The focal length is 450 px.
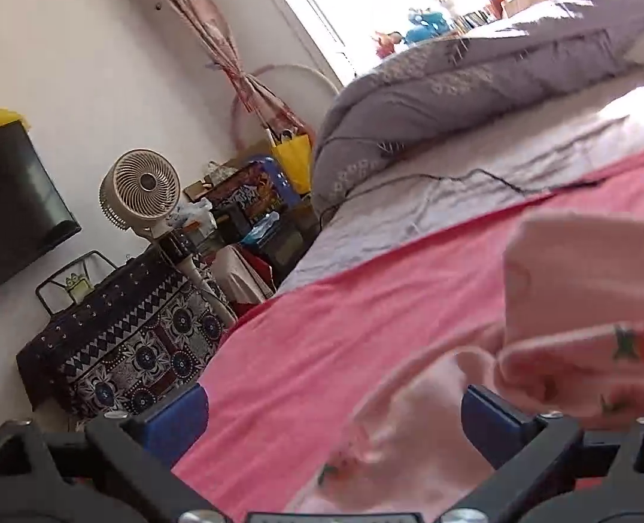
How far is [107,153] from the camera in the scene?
1.815m

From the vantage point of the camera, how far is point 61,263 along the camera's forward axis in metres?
1.428

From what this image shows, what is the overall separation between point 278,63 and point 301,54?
0.485 ft

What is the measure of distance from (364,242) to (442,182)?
0.593 ft

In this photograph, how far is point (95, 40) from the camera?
1957mm

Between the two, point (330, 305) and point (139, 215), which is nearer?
point (330, 305)

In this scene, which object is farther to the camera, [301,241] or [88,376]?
[301,241]

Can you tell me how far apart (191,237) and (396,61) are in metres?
1.138

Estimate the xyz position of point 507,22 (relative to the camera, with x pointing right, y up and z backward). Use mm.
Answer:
(409, 545, -840)

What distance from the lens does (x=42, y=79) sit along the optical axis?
1.598m

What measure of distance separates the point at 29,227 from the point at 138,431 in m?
1.529

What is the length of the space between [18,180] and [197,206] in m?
0.805

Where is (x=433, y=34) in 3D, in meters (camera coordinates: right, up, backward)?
(0.729, 1.535, -2.661)

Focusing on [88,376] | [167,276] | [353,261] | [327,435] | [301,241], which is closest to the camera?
[327,435]

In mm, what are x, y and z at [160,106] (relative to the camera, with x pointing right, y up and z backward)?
(-888, 858, -2249)

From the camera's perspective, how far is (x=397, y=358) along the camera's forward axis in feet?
0.980

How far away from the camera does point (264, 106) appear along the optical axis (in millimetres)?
2466

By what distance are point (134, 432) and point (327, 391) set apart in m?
0.218

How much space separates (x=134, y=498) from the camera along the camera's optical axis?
6.8 cm

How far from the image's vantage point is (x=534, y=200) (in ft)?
1.312

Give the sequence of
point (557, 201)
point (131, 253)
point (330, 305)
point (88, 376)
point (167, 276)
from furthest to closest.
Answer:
point (131, 253) → point (167, 276) → point (88, 376) → point (330, 305) → point (557, 201)

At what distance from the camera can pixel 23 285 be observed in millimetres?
1261

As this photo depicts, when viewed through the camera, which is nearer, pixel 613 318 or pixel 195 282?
pixel 613 318
